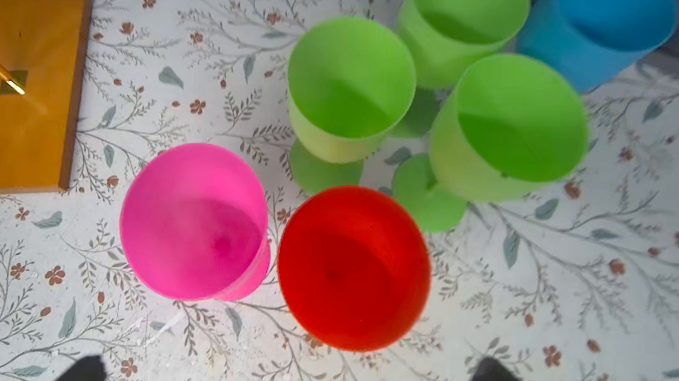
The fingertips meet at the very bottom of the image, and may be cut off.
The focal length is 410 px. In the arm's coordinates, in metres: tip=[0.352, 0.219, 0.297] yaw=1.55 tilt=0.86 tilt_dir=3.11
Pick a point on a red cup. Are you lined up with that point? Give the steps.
Red cup: at (379, 303)
Where the gripper would land if it went straight down: (278, 341)
Error right in the image: about 0.062 m
Error up in the image: about 0.023 m
Image right, in the arm's axes = (cos(yaw), sin(yaw)) = (cos(1.55), sin(1.55)) = (0.021, 1.000)
Image up, in the arm's axes = (-sin(yaw), cos(yaw)) = (-1.000, 0.021)
Move = error right * image right + error up * image up = 0.062 * (0.021, 1.000) + 0.023 * (-1.000, 0.021) = (-0.022, 0.062) m
Goal = tip + move = (0.352, 0.219) + (-0.022, 0.062) = (0.330, 0.281) m
Distance to move = sqrt((-0.022)^2 + 0.062^2) = 0.066 m
Lined up (within 0.02 m)? 0.066 >= 0.02, so no
